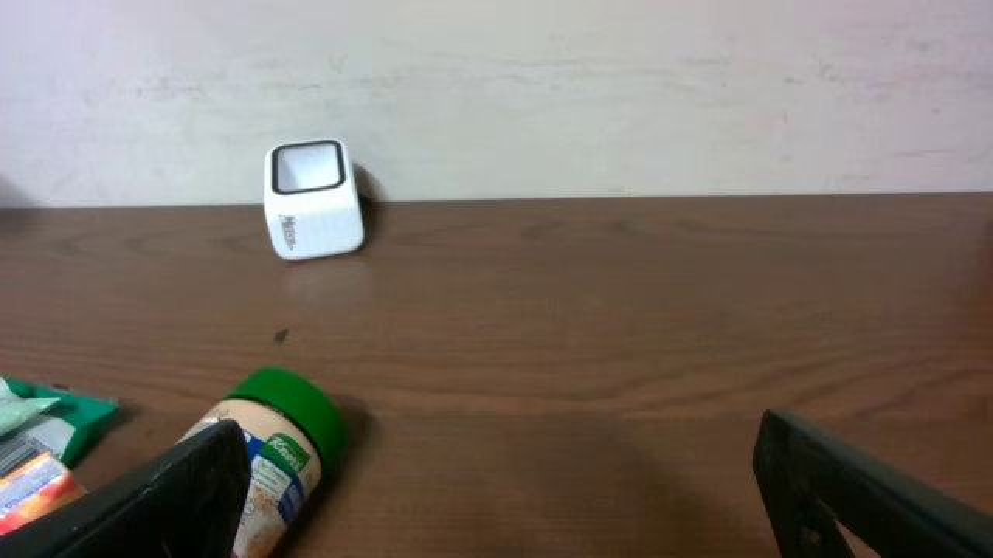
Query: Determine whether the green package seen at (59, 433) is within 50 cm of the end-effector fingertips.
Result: yes
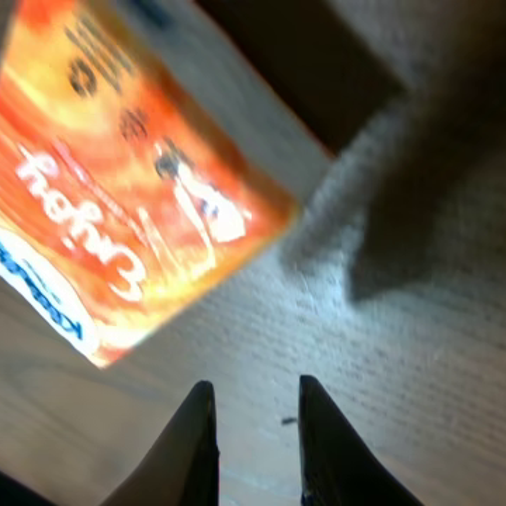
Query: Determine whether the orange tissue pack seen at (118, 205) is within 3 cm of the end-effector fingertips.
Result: no
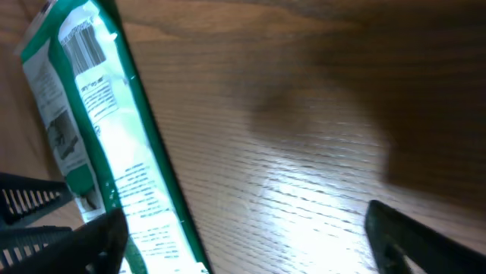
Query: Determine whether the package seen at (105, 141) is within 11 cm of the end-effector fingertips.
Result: no
